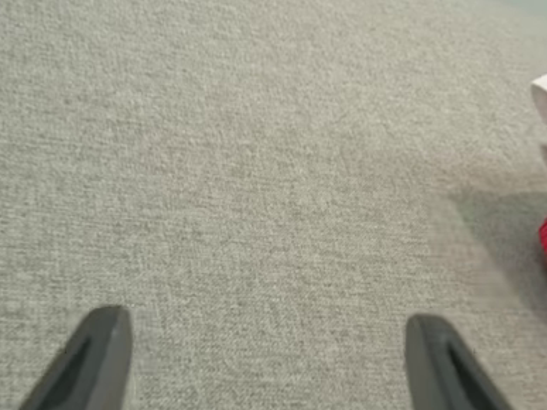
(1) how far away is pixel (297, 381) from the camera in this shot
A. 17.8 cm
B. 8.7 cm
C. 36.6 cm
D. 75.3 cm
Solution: A
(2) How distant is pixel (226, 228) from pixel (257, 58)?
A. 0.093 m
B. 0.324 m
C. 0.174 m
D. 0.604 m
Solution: A
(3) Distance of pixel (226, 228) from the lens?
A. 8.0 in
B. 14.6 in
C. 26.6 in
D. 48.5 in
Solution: A
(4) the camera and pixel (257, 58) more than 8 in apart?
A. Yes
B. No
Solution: A
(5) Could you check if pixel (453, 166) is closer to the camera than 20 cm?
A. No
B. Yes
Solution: A
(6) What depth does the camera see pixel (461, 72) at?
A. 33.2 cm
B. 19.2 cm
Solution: A
